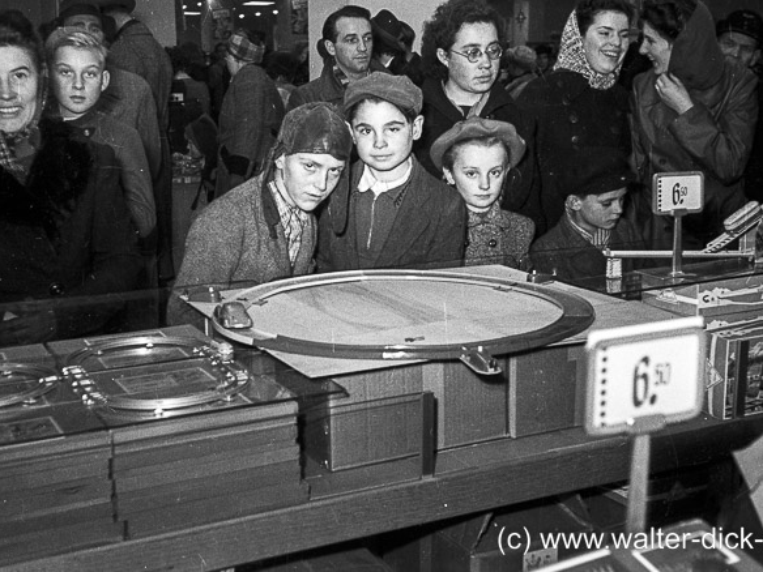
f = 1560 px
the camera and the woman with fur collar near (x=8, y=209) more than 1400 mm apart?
yep
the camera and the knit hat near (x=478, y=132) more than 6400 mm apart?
nope
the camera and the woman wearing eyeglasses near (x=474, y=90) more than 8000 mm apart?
nope
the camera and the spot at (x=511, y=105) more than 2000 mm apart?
yep
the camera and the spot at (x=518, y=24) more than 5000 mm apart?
nope
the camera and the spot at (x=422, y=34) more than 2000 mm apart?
yep
